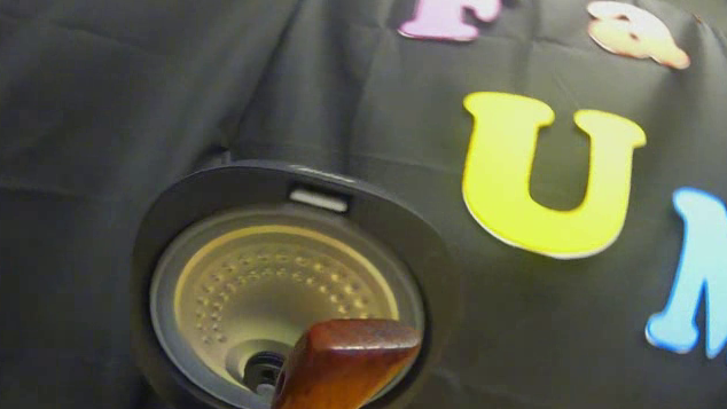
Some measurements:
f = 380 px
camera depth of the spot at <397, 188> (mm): 749
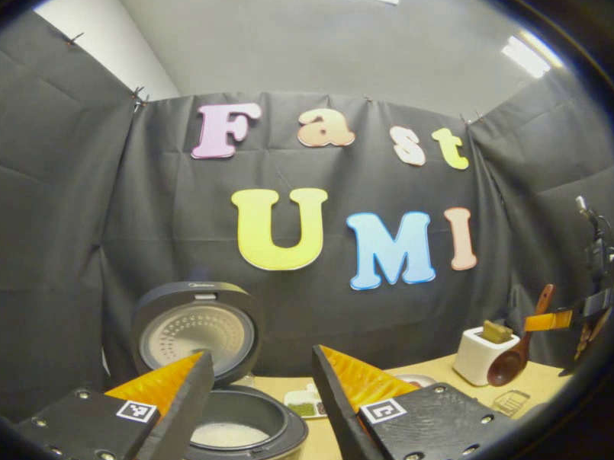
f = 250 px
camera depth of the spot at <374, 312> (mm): 883
